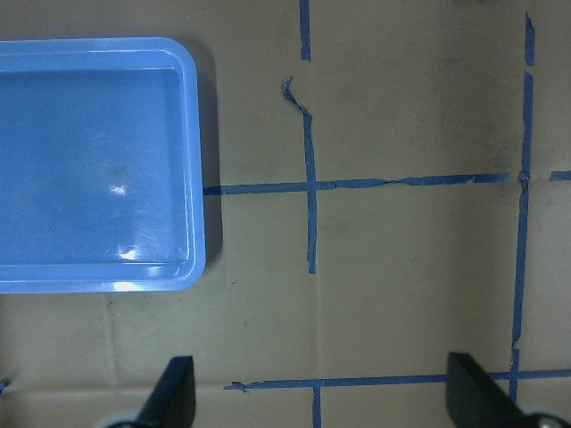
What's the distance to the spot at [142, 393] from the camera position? About 50.3 cm.
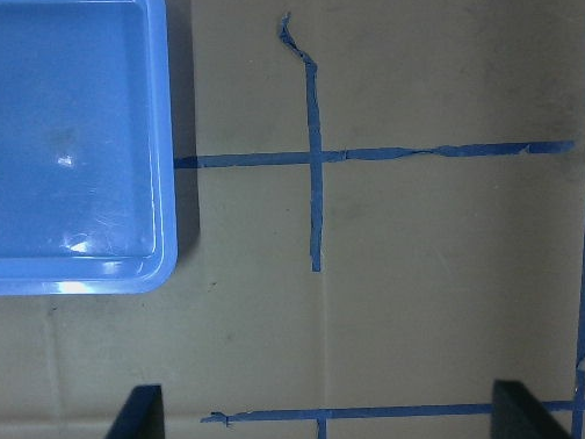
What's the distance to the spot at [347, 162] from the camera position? About 45.6 cm.
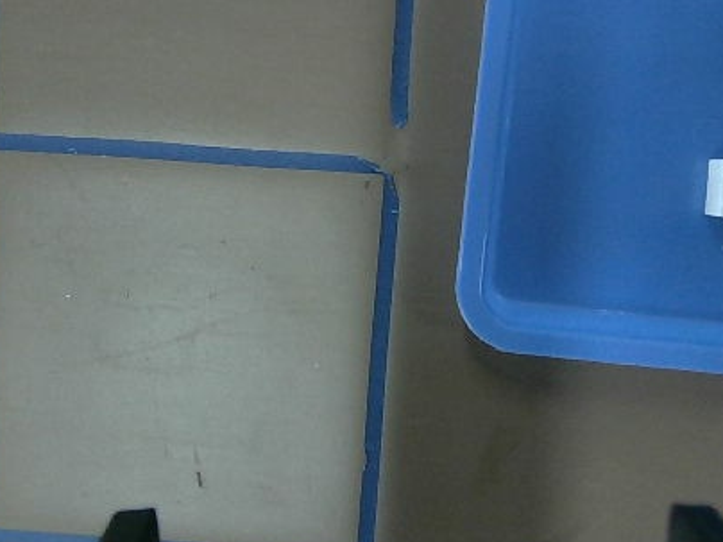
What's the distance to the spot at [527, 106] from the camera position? About 47.2 cm.
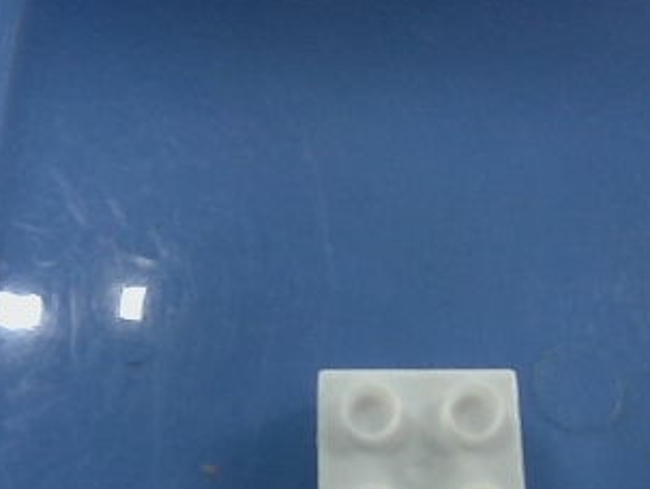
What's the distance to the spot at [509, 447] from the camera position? About 14.8 cm.
